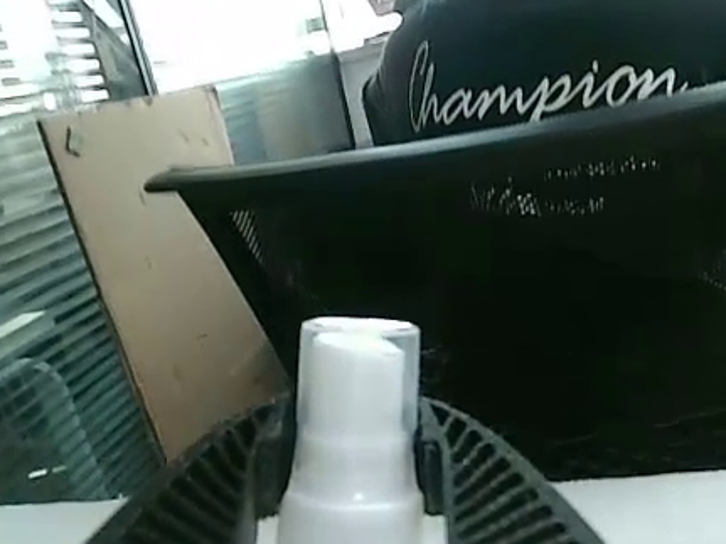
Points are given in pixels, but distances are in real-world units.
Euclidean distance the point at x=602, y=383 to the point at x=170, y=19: 115.2 centimeters
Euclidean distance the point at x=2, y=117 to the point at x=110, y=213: 20.2 centimeters
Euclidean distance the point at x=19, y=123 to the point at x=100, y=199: 18.1 centimeters
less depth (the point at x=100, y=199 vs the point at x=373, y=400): the point at x=373, y=400
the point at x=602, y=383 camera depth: 53.4 centimeters
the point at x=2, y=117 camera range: 107.7 centimeters
